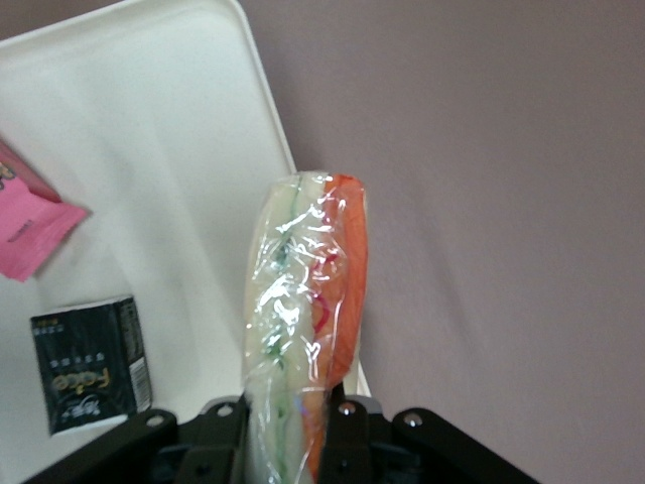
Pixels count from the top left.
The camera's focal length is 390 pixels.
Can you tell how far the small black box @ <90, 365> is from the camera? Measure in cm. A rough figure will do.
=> roughly 22 cm
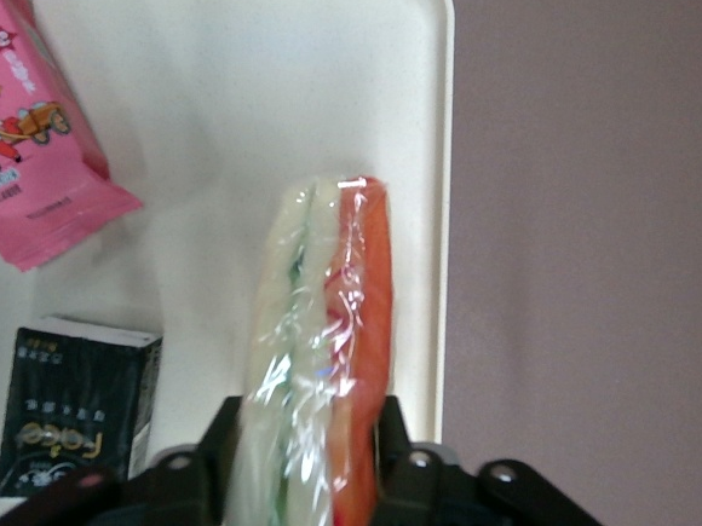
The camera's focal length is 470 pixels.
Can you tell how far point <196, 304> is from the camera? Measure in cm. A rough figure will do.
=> roughly 21 cm
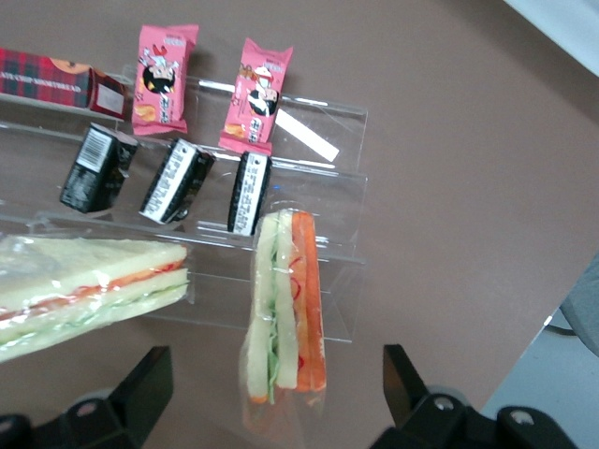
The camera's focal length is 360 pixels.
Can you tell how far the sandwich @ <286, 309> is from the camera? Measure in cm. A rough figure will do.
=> roughly 25 cm
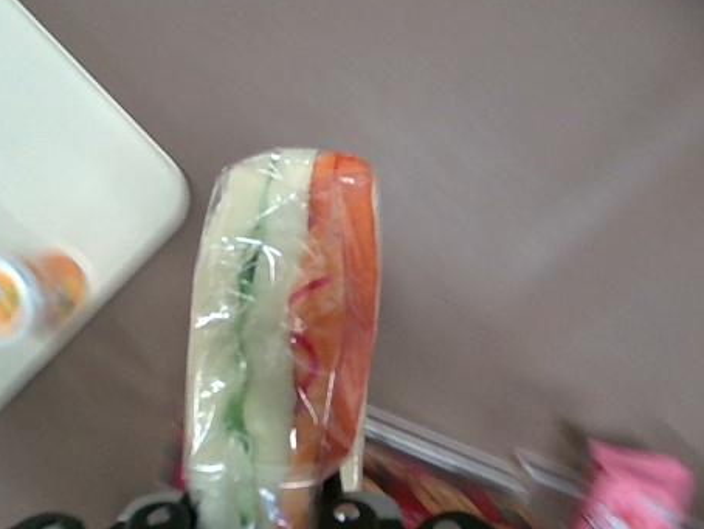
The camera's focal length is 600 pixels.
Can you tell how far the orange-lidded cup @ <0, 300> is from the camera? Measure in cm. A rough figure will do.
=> roughly 37 cm
